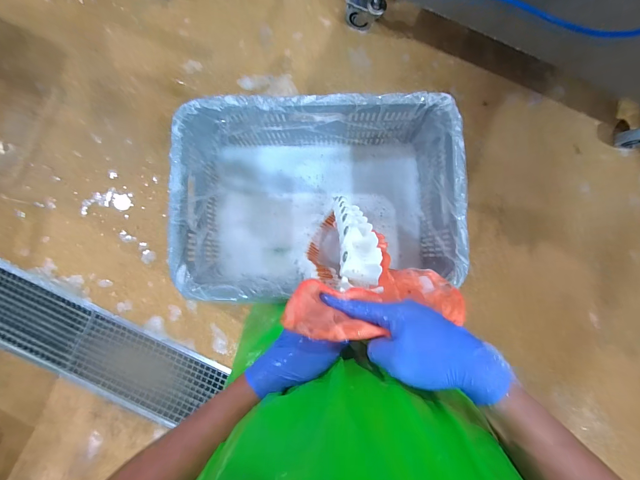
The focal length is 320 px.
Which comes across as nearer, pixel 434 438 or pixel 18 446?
pixel 434 438

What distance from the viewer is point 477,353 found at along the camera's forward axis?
0.914ft

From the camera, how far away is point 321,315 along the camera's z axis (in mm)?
311

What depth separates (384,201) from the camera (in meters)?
0.775

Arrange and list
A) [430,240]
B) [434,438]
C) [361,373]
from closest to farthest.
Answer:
[434,438]
[361,373]
[430,240]

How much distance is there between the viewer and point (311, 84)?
1.464 m

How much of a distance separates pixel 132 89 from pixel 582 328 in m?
2.213

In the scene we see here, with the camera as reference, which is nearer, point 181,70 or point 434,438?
point 434,438

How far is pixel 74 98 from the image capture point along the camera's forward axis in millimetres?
1435

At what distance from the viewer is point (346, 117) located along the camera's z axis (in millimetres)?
624

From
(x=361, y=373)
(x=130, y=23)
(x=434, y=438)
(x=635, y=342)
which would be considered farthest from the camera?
(x=130, y=23)

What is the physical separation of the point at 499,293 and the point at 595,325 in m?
0.416

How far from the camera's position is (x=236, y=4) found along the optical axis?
1.498 metres

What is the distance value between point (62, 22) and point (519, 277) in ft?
7.514

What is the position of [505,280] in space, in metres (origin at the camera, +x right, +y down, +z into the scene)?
(0.795, 0.170, 1.329)

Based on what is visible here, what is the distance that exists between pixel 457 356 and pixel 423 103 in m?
0.470

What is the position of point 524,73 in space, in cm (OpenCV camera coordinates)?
(92.3, -75.3, 138.8)

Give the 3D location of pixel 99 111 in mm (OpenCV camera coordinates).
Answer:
(-979, -574, 1441)

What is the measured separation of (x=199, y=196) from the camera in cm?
65.7

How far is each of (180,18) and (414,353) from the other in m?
1.810

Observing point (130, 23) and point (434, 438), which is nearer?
point (434, 438)

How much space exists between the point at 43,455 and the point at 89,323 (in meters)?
0.600

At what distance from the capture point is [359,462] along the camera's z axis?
193 mm
